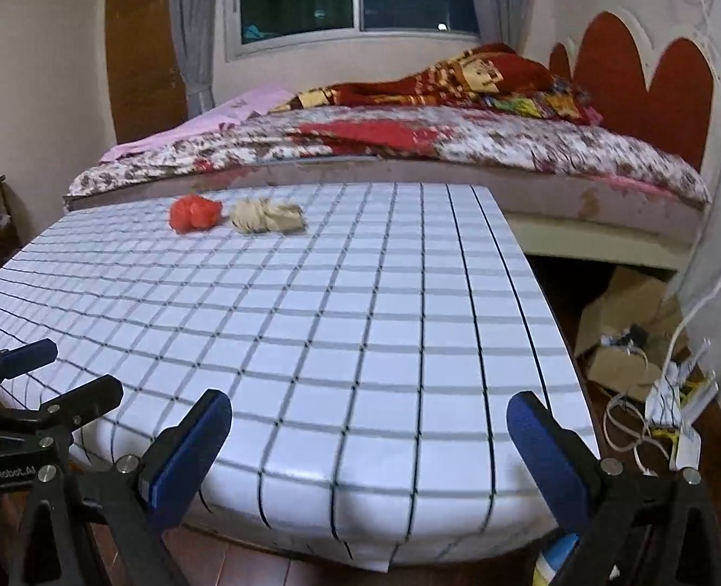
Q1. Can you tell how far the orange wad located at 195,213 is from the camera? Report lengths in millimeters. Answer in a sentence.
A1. From where the picture was taken, the orange wad located at 195,213 is about 453 millimeters away.

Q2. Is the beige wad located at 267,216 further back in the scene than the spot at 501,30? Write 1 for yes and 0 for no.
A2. 0

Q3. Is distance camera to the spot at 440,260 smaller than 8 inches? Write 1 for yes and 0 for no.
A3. 0

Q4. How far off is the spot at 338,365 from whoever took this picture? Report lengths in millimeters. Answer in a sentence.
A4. The z-distance from the camera to the spot at 338,365 is 244 millimeters.

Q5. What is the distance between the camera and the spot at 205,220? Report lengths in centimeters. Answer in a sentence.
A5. Looking through the camera, the spot at 205,220 is about 46.2 centimeters away.

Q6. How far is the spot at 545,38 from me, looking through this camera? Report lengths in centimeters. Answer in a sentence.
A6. The spot at 545,38 is at a depth of 132.8 centimeters.

